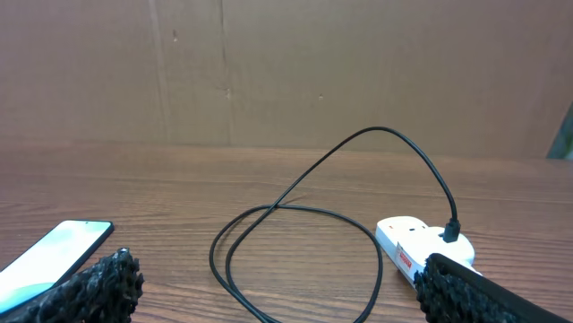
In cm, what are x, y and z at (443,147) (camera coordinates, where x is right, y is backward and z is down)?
(33.7, -60.8, -2.8)

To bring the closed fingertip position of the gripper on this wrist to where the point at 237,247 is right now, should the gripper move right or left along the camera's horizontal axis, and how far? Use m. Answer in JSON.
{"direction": "left", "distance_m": 0.057}

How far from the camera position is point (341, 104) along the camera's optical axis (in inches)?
23.35

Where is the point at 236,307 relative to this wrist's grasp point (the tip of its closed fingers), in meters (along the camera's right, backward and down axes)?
(-0.046, -0.193, 0.111)

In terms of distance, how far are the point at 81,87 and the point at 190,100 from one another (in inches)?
9.65

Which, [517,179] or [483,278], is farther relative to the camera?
[517,179]

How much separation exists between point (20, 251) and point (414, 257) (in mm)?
457

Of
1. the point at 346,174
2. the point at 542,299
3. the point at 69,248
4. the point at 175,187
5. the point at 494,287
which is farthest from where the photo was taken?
the point at 346,174

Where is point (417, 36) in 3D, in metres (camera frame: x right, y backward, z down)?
(0.246, -0.529, -0.228)

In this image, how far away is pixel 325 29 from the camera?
0.540 m

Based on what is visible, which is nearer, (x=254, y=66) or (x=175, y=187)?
(x=175, y=187)

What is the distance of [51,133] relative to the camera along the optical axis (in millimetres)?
684

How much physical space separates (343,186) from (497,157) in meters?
0.363

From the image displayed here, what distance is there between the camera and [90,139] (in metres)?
0.681

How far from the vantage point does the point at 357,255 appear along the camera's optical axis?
35.1 centimetres

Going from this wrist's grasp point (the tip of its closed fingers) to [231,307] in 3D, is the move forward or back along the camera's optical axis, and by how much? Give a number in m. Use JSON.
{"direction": "forward", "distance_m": 0.193}

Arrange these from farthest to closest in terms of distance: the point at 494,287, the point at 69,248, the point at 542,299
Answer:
the point at 69,248 > the point at 542,299 > the point at 494,287

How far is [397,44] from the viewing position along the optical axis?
538 millimetres

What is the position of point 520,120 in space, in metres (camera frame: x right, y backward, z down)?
(0.471, -0.571, -0.079)

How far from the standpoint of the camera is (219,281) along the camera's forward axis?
304mm

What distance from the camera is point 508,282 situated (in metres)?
0.315

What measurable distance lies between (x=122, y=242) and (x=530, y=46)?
73.5 centimetres

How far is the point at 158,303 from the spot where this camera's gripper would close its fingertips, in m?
0.257

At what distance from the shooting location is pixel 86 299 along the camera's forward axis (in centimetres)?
6.9

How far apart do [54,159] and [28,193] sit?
138 millimetres

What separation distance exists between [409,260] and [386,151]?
371 millimetres

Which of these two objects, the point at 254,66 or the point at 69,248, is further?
the point at 254,66
